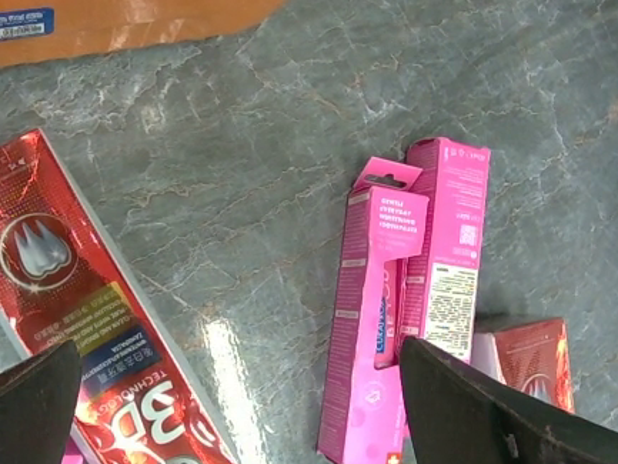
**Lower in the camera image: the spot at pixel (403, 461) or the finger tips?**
The spot at pixel (403, 461).

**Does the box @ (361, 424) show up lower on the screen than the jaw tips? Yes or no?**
Yes.

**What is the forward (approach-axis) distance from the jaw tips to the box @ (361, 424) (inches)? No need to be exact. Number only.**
2

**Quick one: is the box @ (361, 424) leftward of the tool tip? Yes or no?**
No.

